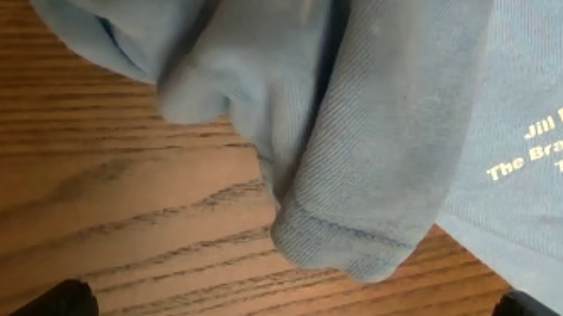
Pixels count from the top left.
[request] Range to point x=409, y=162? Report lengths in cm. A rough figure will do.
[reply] 12 centimeters
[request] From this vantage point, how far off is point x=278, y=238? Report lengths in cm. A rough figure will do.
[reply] 13 centimeters
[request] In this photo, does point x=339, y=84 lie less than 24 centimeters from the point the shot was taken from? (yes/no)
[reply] yes
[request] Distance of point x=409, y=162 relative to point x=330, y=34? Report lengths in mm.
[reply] 34 millimeters
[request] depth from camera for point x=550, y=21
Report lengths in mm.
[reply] 148 millimeters
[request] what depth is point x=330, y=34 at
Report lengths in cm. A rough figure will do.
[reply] 11 centimeters
